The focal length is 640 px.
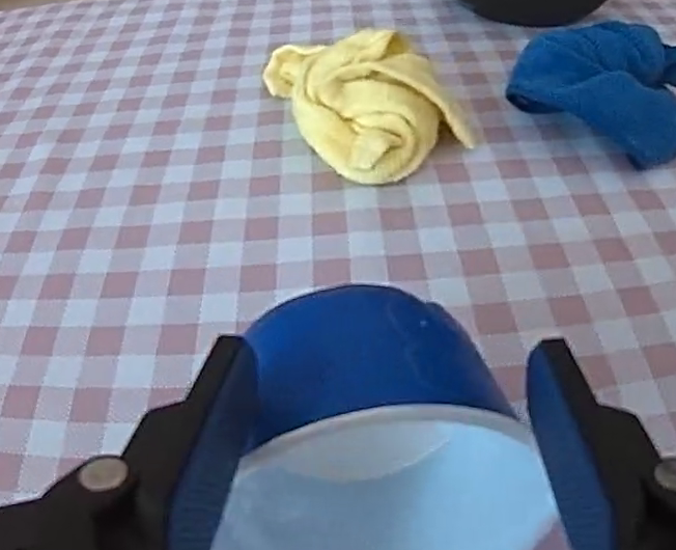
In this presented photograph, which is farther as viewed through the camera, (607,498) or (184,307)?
(184,307)

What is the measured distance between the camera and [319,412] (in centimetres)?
11.5

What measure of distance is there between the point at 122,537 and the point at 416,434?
0.098 meters

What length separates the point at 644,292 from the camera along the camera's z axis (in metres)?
0.230

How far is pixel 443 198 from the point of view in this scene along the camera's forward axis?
0.908ft

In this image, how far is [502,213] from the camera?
26.7 centimetres

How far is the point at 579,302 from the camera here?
0.754 feet

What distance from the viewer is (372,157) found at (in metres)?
0.267

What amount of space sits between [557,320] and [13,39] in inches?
17.73

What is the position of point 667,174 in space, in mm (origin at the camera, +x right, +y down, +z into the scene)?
(161, -46, 278)

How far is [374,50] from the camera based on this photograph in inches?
10.80

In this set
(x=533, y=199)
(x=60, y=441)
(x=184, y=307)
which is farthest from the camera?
(x=533, y=199)

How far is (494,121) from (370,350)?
22.4cm

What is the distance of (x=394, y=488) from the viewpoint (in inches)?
6.35

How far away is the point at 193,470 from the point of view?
0.086 metres

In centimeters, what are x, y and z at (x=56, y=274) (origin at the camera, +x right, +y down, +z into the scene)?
(-12.2, 0.3, 25.6)

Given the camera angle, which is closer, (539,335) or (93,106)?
(539,335)

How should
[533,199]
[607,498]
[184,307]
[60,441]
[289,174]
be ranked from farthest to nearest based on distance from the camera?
[289,174]
[533,199]
[184,307]
[60,441]
[607,498]

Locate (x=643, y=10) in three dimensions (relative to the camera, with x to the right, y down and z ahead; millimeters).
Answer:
(236, -200, 418)

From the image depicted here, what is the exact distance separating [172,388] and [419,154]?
5.81 inches

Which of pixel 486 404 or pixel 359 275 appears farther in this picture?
pixel 359 275

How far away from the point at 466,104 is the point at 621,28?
0.099 m

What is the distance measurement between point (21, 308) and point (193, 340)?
0.081 m
